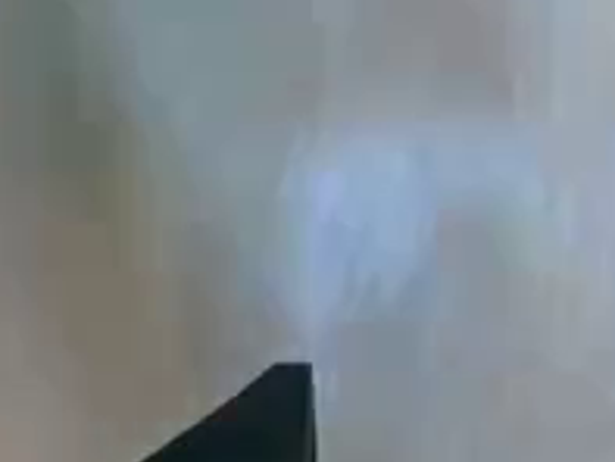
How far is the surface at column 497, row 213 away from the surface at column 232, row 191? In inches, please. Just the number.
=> 2.6
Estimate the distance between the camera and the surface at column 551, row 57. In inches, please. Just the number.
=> 10.9
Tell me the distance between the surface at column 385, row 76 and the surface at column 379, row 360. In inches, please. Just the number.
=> 3.2
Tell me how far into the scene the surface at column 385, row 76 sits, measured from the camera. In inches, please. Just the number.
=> 10.6
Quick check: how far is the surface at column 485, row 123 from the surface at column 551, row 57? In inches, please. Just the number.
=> 1.3
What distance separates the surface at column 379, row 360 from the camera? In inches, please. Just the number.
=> 8.9
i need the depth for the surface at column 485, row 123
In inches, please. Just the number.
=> 10.3
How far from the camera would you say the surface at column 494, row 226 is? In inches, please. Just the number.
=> 9.7
